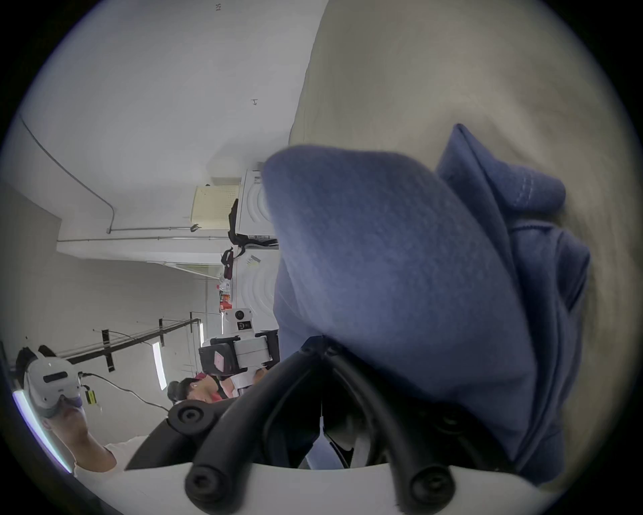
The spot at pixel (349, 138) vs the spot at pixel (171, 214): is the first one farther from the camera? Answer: no
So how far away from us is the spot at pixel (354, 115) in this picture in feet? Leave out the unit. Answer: 0.5
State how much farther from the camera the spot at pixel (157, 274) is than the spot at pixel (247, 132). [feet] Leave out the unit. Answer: 6.9
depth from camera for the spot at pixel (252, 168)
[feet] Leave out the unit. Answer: 5.0
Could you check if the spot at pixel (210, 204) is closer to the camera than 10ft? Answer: yes
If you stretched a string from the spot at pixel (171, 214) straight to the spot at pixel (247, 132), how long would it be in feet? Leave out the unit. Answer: 5.4
